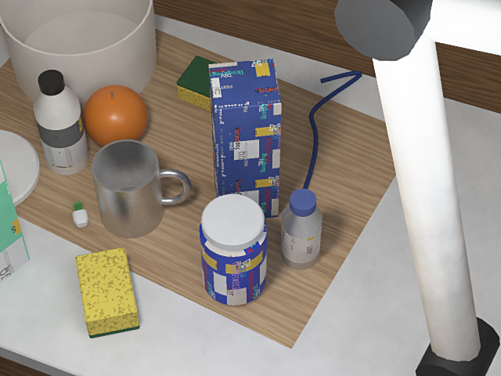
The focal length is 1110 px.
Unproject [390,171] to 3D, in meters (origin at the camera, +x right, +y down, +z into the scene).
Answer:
(0.177, -0.020, 1.407)

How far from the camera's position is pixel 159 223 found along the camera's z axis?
135.8cm

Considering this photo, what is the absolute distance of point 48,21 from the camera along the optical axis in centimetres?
156.4

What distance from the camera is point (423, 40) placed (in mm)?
759

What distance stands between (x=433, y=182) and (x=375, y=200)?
53.1 centimetres

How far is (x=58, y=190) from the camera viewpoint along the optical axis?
54.77 inches

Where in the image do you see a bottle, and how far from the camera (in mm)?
(60, 124), 1329 mm

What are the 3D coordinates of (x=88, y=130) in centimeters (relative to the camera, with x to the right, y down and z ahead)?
(-20.3, -7.2, 139.4)

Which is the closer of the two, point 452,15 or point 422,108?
point 452,15

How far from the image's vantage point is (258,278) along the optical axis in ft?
4.139

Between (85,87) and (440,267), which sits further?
(85,87)

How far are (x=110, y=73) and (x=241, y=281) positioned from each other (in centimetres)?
34.8

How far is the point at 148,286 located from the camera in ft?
4.288

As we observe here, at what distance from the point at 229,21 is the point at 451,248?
1789 mm

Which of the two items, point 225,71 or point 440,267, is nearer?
point 440,267

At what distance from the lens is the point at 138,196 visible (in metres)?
1.285

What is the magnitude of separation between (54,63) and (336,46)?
1282 mm

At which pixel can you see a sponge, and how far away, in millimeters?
[106,292], 1254 millimeters

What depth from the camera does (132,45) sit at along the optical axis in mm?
1410
